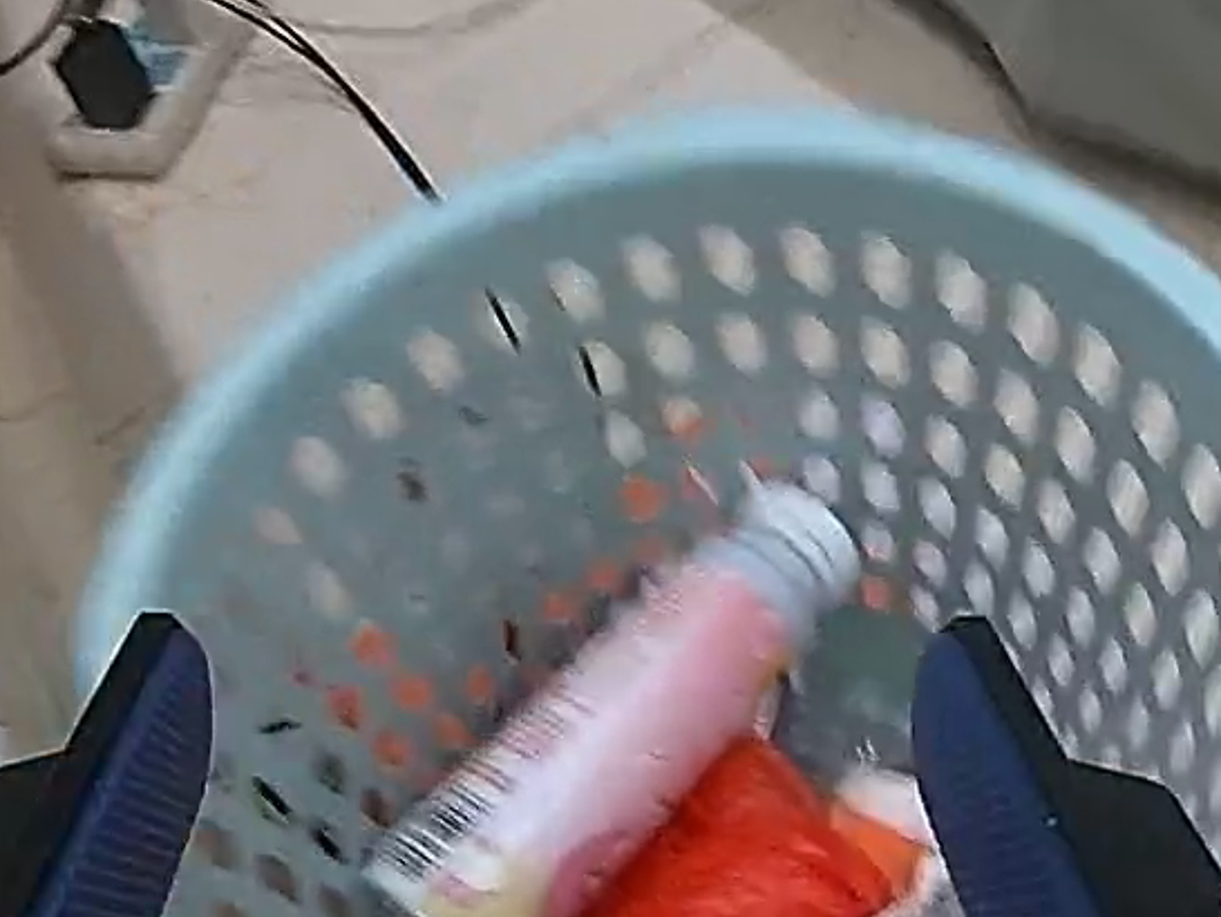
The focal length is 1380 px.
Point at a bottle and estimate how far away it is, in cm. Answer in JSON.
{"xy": [531, 824], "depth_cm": 34.7}
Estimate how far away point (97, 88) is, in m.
0.890
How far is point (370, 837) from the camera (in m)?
0.364
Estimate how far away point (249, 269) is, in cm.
83.1
